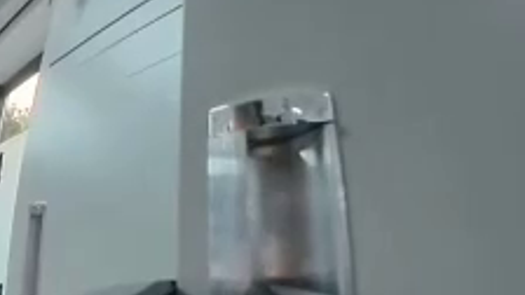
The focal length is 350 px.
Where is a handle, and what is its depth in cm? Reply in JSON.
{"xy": [270, 186], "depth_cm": 11.0}
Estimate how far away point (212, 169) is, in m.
0.117
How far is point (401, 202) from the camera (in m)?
0.100
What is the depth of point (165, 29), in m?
0.284
